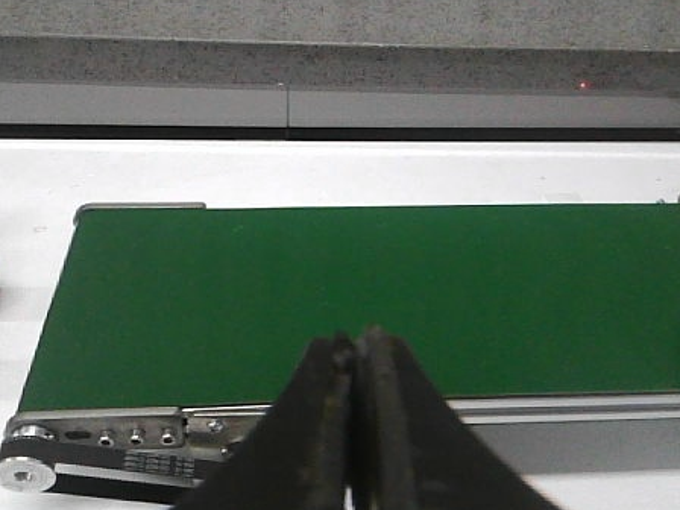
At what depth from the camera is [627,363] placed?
393mm

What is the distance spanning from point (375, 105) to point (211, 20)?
0.15m

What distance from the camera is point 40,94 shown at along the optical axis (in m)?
0.61

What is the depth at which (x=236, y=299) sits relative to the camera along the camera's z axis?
41.7 centimetres

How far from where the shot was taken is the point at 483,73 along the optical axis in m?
0.61

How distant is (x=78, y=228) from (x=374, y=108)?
286 millimetres

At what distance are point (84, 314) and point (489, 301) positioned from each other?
22.1 cm

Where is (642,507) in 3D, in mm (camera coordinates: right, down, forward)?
(164, 136, 413)

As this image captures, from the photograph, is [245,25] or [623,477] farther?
[245,25]

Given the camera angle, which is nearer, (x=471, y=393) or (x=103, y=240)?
(x=471, y=393)

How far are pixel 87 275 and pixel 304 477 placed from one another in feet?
1.24

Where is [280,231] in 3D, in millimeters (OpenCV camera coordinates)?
(-37, -15, 460)

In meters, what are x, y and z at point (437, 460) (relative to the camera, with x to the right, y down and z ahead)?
(0.010, 0.021, 0.077)

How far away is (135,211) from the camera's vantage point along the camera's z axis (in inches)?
18.35

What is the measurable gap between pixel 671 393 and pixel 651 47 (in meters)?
0.34

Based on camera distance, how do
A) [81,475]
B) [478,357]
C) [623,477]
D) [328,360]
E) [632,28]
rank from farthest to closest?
[632,28] > [623,477] > [478,357] > [81,475] > [328,360]

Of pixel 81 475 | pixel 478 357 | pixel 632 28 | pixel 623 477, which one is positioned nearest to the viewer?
pixel 81 475

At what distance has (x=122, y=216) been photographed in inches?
18.24

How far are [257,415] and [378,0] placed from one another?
41.7 centimetres

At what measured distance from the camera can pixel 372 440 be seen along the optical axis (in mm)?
91

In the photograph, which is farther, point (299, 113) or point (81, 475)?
point (299, 113)

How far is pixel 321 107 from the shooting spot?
2.089 feet

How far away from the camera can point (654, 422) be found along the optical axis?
45.4cm
